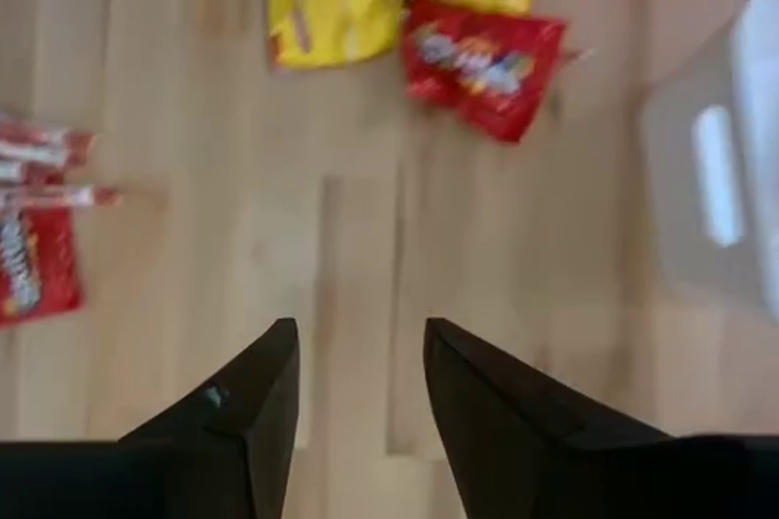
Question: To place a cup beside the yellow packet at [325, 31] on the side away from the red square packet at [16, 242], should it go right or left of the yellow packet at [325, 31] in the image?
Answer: Right

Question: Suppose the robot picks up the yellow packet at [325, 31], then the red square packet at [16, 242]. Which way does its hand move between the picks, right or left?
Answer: Left

